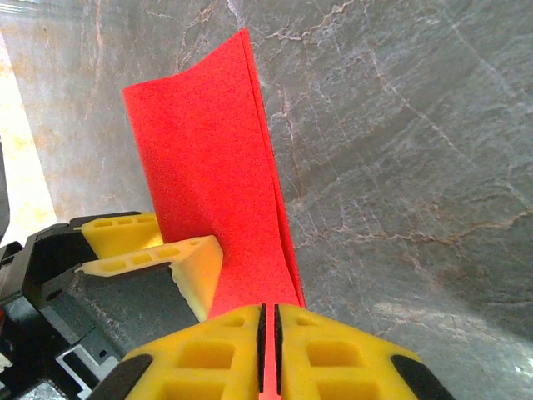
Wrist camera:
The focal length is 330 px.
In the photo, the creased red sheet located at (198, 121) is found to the left of the gripper.
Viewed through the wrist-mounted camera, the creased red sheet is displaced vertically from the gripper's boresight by 1.5 inches up.
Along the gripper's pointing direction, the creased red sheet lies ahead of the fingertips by 3.4 inches.
